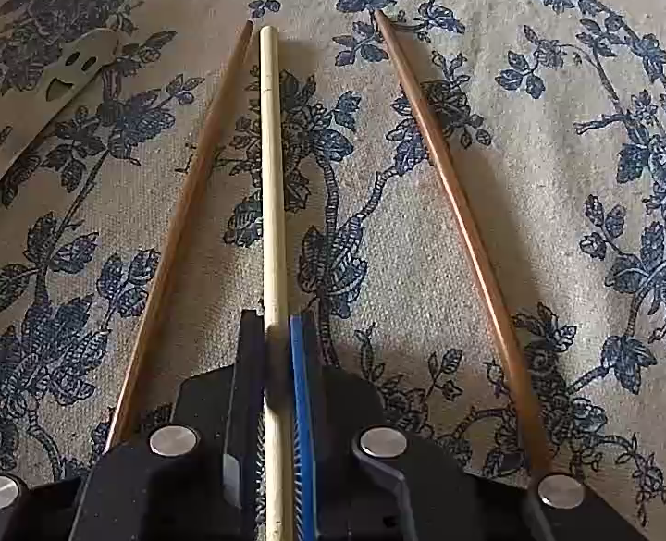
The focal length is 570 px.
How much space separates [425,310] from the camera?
0.452ft

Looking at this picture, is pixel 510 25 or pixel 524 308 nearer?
pixel 524 308

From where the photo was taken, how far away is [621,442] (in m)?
0.125

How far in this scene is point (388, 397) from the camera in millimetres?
129

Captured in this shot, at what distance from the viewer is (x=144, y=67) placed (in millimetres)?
165

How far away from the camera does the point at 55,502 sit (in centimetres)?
7.3

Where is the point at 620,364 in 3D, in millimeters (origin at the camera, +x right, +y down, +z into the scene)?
(74, 26, 134)

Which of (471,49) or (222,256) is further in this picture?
(471,49)

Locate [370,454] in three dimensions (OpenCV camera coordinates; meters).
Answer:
(0.006, 0.027, 0.082)

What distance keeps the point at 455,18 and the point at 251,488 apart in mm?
166

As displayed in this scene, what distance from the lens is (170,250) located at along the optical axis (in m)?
0.139

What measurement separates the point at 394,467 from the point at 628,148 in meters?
0.136

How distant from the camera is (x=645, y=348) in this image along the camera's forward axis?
0.136 m

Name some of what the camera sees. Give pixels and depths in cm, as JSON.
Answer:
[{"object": "pale chopstick", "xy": [271, 166], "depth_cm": 14.7}]

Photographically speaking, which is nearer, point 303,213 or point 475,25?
point 303,213

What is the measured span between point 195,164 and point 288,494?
0.089m

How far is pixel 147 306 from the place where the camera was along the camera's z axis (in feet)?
0.433

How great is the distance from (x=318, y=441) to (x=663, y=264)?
0.118 metres
